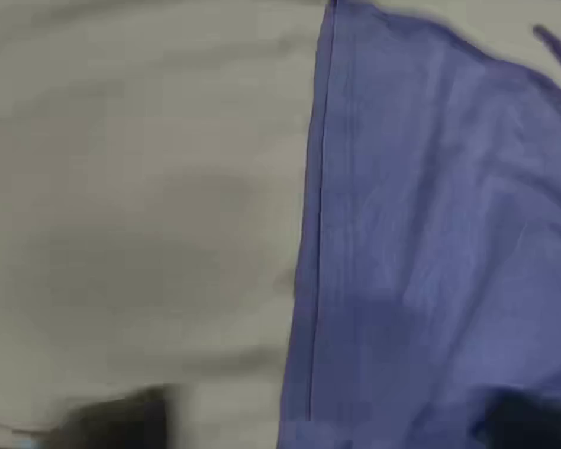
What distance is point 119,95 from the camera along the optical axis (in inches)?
7.50

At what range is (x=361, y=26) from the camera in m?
0.265

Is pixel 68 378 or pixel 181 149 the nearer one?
pixel 68 378

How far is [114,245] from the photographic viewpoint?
15.0 centimetres

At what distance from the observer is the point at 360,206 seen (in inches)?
6.83

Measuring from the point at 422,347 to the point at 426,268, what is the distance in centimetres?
4.1

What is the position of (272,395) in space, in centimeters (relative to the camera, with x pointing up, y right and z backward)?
(-7.2, -0.5, -13.0)

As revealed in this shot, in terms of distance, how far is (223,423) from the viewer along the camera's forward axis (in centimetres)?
12.4

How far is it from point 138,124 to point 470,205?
20.3cm

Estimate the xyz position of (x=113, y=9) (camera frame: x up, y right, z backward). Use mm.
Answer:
(183, -151, -235)

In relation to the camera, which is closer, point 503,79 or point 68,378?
point 68,378

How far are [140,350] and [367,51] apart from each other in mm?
259

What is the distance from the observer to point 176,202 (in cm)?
16.3

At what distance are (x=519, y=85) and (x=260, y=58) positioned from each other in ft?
0.844

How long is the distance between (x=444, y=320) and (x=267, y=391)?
0.092 meters

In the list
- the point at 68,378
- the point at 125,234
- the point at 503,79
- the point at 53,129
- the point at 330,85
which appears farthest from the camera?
the point at 503,79

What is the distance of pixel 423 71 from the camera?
243 mm

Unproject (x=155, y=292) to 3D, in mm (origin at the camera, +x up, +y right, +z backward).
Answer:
(-30, -57, -144)

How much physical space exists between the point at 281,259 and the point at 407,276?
0.206 feet

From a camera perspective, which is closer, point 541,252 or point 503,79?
point 541,252

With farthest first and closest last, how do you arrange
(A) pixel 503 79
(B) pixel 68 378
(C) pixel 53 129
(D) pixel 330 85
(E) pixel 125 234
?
1. (A) pixel 503 79
2. (D) pixel 330 85
3. (C) pixel 53 129
4. (E) pixel 125 234
5. (B) pixel 68 378

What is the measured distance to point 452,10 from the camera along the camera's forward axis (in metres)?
0.345

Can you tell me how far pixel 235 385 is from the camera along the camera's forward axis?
0.431 feet
